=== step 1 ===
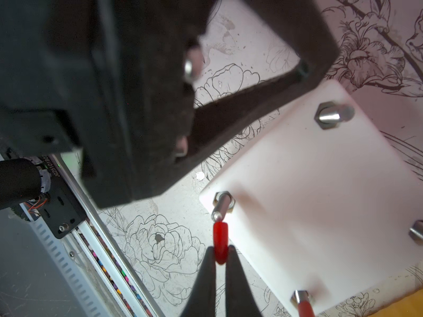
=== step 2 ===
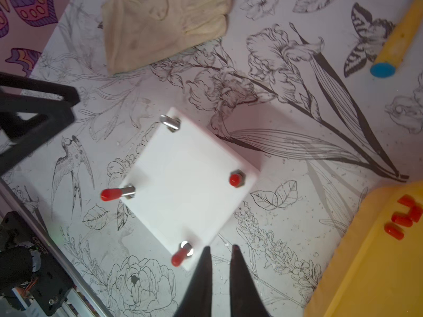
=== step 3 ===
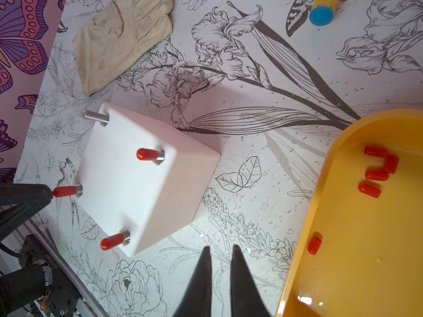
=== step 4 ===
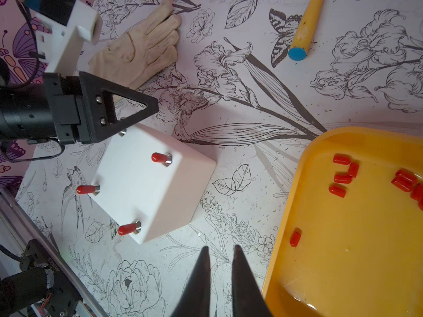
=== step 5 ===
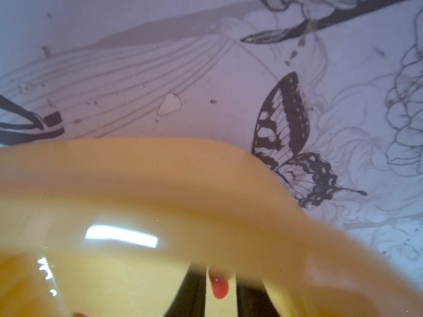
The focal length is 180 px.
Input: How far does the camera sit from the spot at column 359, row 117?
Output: 7.2 cm
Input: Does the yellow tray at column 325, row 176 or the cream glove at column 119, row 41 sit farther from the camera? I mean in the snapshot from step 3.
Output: the cream glove
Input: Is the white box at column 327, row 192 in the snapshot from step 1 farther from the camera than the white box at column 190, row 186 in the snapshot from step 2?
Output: no
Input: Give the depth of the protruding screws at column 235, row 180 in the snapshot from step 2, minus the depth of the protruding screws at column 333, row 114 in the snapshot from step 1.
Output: 4.9 cm
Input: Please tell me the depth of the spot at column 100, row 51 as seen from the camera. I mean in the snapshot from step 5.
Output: 7.3 cm
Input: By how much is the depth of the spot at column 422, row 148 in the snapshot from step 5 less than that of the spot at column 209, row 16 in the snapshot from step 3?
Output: 19.7 cm
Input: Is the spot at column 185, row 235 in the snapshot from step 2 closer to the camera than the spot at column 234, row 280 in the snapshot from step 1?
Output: no
